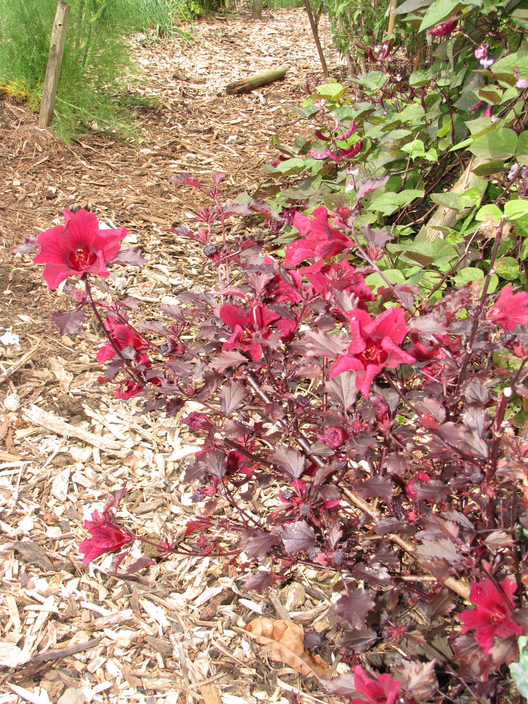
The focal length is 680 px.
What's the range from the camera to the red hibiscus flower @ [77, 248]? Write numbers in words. Seventy-four centimetres
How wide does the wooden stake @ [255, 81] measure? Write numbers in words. Five centimetres
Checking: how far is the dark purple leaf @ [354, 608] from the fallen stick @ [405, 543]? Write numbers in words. Twelve centimetres
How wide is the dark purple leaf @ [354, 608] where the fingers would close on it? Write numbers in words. Four centimetres
